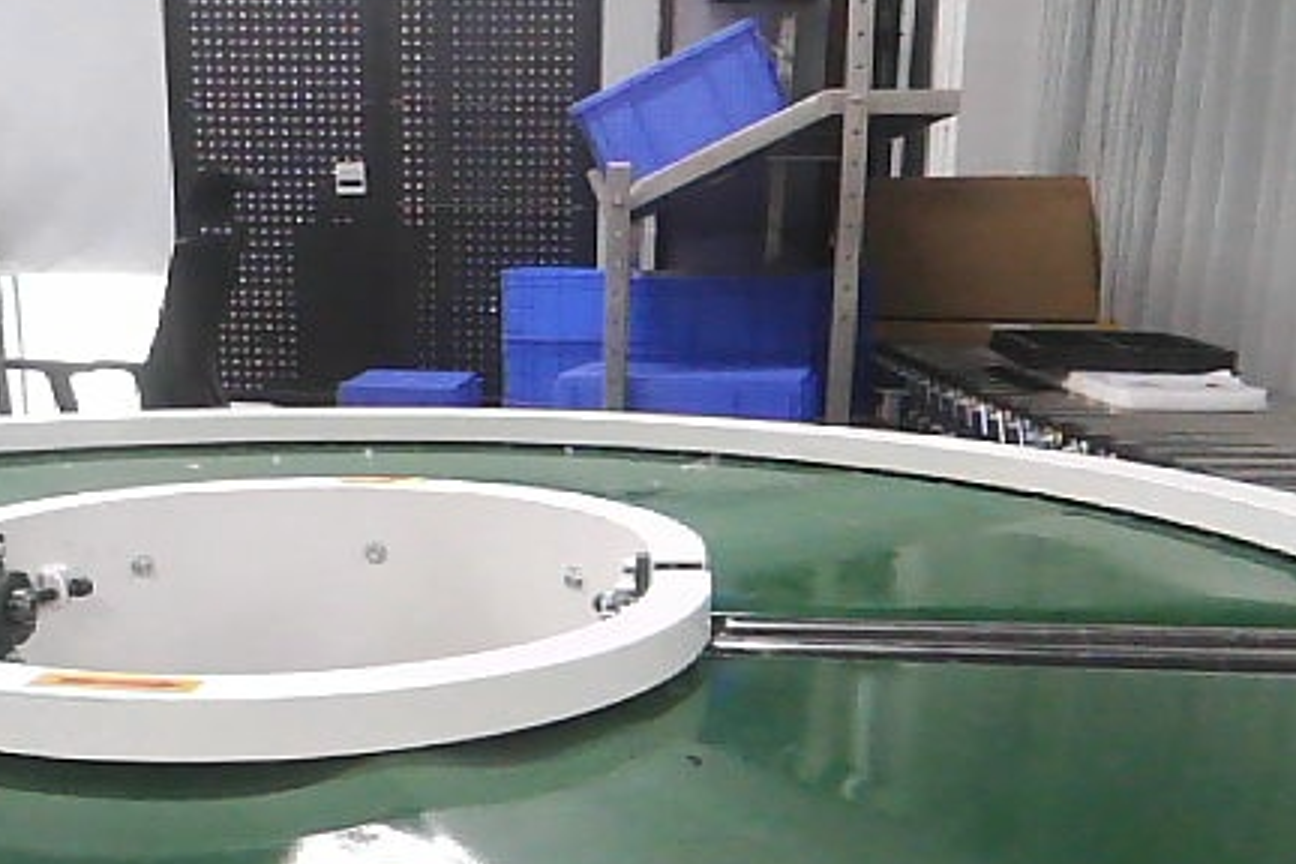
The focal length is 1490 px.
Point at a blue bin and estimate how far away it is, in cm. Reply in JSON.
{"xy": [709, 91], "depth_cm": 269.0}
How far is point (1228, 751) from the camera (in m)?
0.752
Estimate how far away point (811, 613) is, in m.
1.018
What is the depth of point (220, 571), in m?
1.277
